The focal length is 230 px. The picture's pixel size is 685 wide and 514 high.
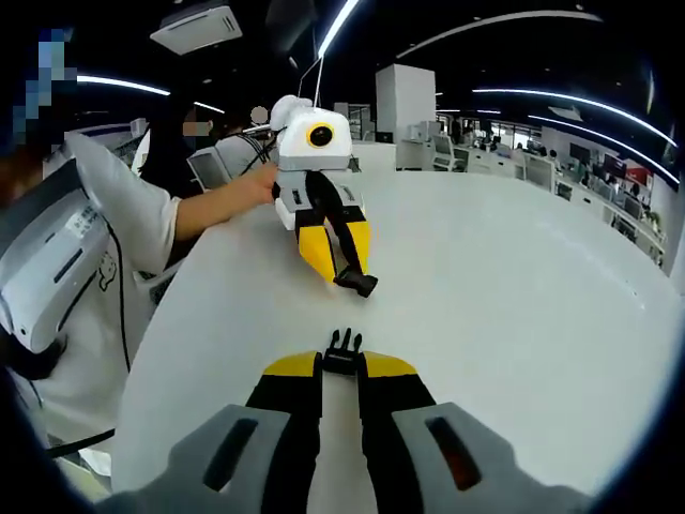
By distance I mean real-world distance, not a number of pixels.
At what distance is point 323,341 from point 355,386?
0.041m

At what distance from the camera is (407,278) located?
206 mm

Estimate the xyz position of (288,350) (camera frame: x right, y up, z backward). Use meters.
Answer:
(-0.035, -0.063, -0.139)

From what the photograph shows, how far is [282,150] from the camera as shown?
0.202m

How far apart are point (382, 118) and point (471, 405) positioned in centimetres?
554.2

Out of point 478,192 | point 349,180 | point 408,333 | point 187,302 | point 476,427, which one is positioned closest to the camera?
point 476,427

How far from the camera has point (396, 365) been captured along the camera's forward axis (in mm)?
99

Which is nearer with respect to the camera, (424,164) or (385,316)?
(385,316)

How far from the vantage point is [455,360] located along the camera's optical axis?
0.125 meters

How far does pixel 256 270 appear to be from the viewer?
0.223 meters

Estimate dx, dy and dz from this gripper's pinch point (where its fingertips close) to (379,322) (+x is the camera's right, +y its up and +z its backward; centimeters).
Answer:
(1.7, 0.7, -3.2)

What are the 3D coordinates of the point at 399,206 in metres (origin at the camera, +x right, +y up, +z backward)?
(0.104, 0.091, -0.389)

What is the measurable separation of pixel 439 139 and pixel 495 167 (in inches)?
45.01

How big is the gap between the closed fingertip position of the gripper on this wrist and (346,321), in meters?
0.036

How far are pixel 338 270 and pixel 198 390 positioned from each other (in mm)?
159

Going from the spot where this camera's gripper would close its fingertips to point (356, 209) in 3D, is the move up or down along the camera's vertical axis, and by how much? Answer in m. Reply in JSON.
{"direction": "up", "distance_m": 0.100}

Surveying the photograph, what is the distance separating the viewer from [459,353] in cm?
12.9

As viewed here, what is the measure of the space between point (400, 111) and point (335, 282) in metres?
5.029

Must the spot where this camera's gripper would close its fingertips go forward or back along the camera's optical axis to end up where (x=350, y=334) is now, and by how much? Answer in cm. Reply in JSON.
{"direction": "forward", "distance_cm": 2.1}

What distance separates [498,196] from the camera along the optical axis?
1.619ft

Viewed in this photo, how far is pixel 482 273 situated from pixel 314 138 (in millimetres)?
222

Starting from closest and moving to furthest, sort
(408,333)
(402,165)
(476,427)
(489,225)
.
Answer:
(476,427), (408,333), (489,225), (402,165)

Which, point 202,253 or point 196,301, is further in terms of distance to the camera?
point 202,253

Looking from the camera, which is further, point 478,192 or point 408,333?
point 478,192

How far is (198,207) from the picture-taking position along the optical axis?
317 mm

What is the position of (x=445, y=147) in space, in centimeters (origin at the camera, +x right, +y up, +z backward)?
(155.1, 163.1, -282.5)

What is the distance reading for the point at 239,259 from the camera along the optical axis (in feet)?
0.789
